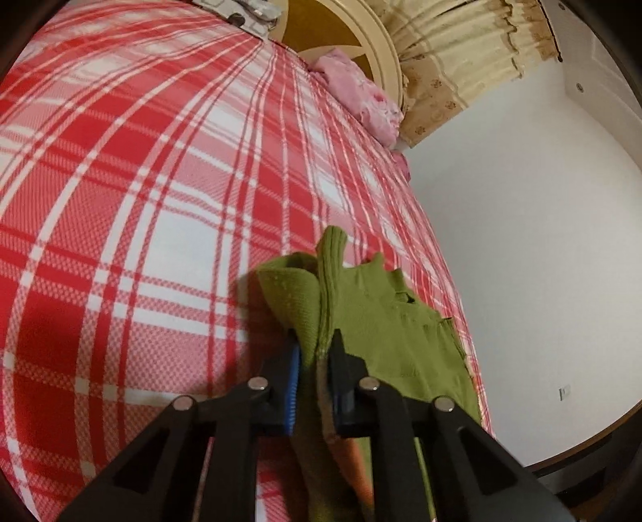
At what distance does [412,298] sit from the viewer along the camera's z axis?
30.9cm

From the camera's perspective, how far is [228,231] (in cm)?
15.5

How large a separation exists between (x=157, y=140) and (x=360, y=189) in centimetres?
34.6

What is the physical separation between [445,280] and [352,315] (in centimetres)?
56.1

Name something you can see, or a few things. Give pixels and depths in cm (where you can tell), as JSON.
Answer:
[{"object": "white wall", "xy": [542, 241]}, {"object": "green sweater", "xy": [385, 317], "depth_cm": 23.1}, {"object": "pink cloth", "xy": [361, 105], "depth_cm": 91.0}, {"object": "bed", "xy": [141, 181], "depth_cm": 11.6}, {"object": "cream headboard", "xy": [385, 52]}]

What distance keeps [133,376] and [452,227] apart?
1862mm

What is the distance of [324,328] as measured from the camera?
4.57 inches

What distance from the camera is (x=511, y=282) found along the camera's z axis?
1.145 meters

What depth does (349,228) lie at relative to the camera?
0.296m

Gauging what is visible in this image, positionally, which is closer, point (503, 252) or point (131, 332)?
point (131, 332)

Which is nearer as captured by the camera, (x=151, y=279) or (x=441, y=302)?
(x=151, y=279)

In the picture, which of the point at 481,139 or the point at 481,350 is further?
the point at 481,139

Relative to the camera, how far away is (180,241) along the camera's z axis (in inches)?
4.94

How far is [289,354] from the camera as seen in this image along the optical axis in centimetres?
9.7

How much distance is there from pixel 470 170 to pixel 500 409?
1711 millimetres

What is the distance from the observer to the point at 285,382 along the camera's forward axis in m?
0.080

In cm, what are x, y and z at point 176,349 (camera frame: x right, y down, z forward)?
(-6.6, 3.7, 10.1)

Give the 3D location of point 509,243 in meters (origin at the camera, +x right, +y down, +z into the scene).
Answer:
(1.258, -0.195, 1.196)
